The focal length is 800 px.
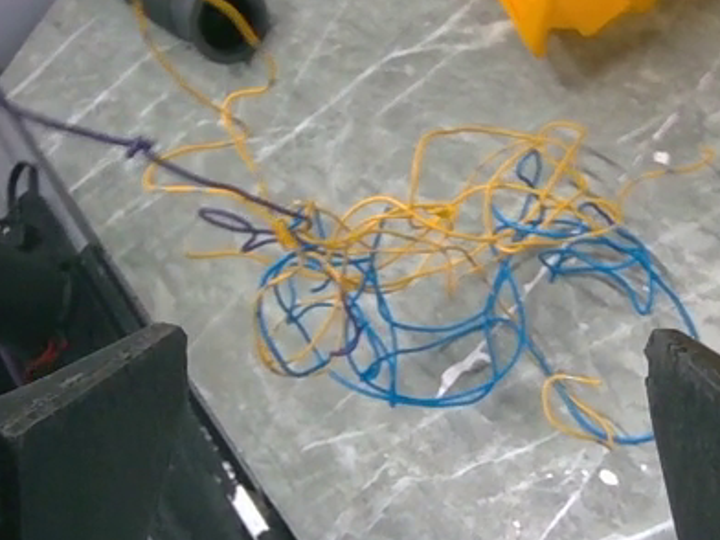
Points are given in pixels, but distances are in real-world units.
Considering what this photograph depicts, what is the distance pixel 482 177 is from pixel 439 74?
71mm

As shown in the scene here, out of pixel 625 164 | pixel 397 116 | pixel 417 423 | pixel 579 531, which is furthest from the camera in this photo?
pixel 397 116

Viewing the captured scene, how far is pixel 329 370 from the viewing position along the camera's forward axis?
42.1 centimetres

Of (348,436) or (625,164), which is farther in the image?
(348,436)

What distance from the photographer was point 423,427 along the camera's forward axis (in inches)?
15.03

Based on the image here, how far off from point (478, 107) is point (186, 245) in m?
0.207

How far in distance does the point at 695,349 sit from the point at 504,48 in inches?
12.58

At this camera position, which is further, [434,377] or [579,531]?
[434,377]

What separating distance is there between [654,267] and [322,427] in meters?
0.185

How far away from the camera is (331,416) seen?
413mm

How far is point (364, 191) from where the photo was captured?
1.443 feet

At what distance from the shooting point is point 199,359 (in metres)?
0.477

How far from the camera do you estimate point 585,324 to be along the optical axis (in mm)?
348

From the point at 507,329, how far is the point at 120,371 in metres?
0.268

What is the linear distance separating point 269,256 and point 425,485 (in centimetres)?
16.6

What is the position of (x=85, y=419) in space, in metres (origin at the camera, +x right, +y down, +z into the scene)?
(-0.036, 0.020, 0.111)

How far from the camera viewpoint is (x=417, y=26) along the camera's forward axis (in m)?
0.451

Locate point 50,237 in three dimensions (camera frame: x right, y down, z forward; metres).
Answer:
(-0.214, -0.023, 0.581)

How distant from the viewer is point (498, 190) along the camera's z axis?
1.284ft

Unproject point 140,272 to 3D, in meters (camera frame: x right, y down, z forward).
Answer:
(-0.139, 0.001, 0.527)

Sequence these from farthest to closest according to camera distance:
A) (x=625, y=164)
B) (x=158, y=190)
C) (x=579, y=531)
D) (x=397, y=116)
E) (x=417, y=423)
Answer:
(x=158, y=190)
(x=397, y=116)
(x=417, y=423)
(x=625, y=164)
(x=579, y=531)

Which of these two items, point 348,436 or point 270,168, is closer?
point 348,436

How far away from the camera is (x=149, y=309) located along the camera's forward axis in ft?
1.684
